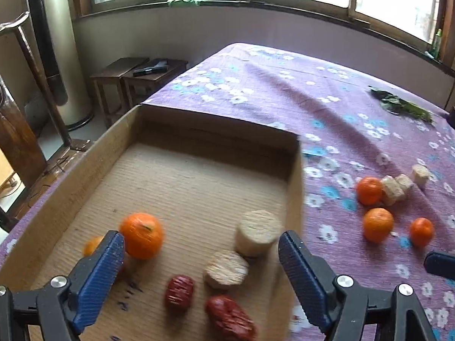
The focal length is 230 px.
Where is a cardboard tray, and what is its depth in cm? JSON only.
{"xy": [293, 195], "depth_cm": 20.9}
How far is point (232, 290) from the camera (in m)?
0.16
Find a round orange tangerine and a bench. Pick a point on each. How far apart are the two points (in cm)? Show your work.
Round orange tangerine: at (141, 235), depth ~ 16.2 cm
Bench: at (278, 96), depth ~ 39.4 cm
Gap across the image ~ 25.8 cm
Depth gap = 39.4 - 16.2 = 23.2 cm
Total distance = sqrt(gap across the image**2 + depth gap**2) = sqrt(25.8**2 + 23.2**2) = 34.7 cm
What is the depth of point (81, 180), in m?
0.21
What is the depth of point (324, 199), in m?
0.23
